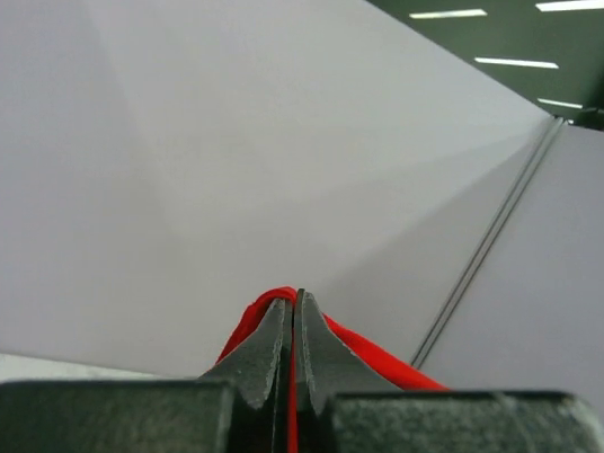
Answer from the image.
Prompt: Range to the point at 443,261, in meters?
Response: Roughly 1.184 metres.

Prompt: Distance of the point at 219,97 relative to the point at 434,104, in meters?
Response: Roughly 0.465 metres.

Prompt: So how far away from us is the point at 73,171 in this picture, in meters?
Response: Roughly 0.814 metres.

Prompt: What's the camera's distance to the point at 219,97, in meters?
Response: Roughly 0.838 metres.

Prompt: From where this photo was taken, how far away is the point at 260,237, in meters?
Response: Roughly 0.986 metres.

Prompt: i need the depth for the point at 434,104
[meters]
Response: Roughly 0.974 metres.

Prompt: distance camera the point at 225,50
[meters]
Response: Roughly 0.804 metres.

